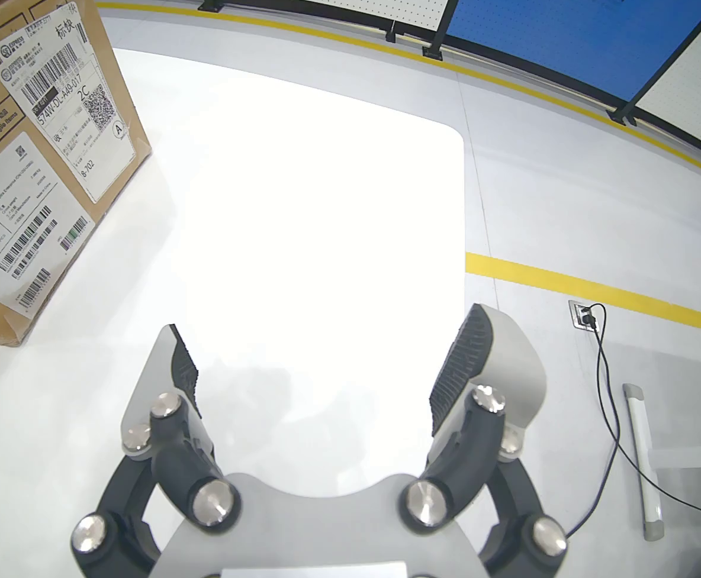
does the spot at (312, 313) sit further than 0.3 m away from the lens
Yes or no?

no

What distance separates the spot at (97, 415) from the camera?

0.184 m

Need depth of the spot at (304, 196) from the camera.

0.305 m

Which one's nearer, the spot at (237, 19) or the spot at (165, 258)?

the spot at (165, 258)

